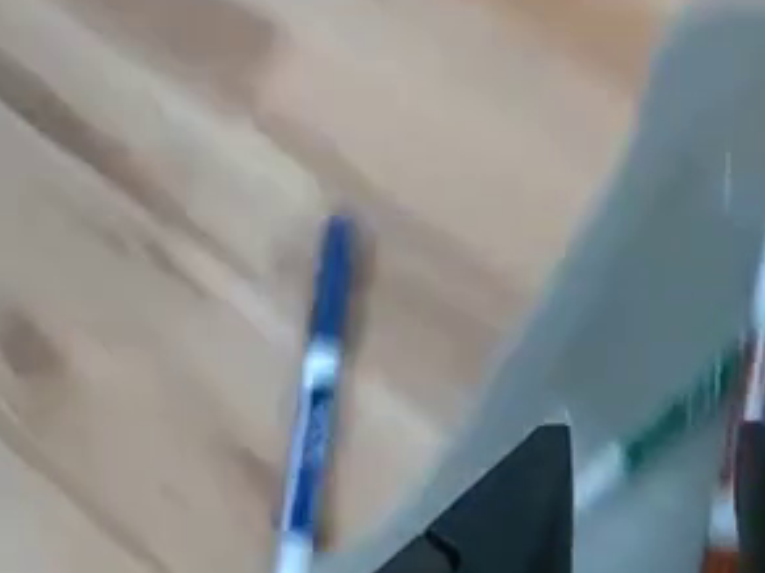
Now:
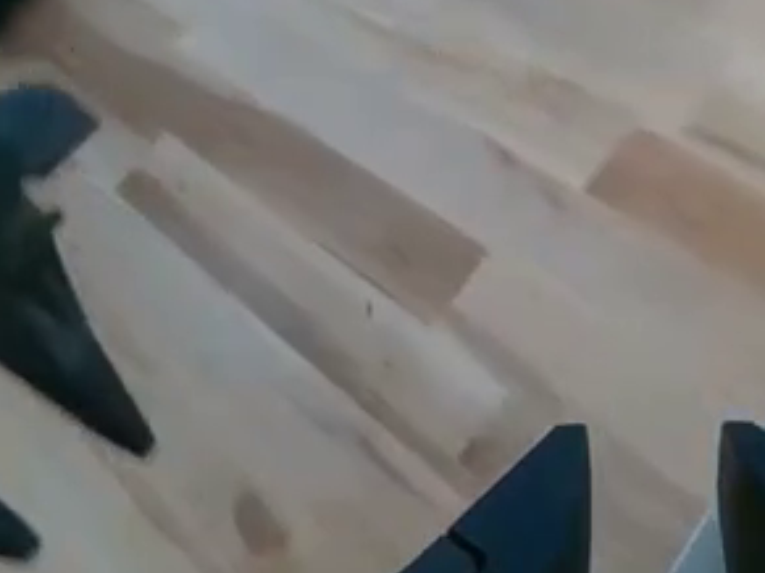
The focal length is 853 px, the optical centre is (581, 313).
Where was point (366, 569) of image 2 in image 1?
[162, 390]
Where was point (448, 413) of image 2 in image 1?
[251, 216]
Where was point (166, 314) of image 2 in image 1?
out of view
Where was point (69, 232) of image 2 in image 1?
out of view
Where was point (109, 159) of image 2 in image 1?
out of view
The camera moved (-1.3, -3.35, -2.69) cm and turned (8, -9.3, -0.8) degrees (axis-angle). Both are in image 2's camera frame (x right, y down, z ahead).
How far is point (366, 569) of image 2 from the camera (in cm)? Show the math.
Match in image 1: (162, 390)
Lens distortion: small
Corrected for the turn = (162, 390) rotated by (-8, 9.3, 0.8) degrees = (314, 499)
Parallax in y = 499 - 569 = -70 px
Pixels from centre = 499 - 313 = 186 px
Depth = (focal length * move down - pixels from centre * move ahead) / parallax = (853 * (-3.35) - 186 * (-2.69)) / (-70) = (-2857.55 - (-500.34)) / (-70) = -2357.21 / (-70) = 33.7 cm
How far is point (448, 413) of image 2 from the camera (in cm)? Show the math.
Match in image 1: (251, 216)
Lens distortion: small
Corrected for the turn = (251, 216) rotated by (-8, 9.3, 0.8) degrees = (404, 334)
Parallax in y = 334 - 413 = -79 px
Pixels from centre = 334 - 313 = 21 px
Depth = (focal length * move down - pixels from centre * move ahead) / parallax = (853 * (-3.35) - 21 * (-2.69)) / (-79) = (-2857.55 - (-56.49)) / (-79) = -2801.06 / (-79) = 35.5 cm
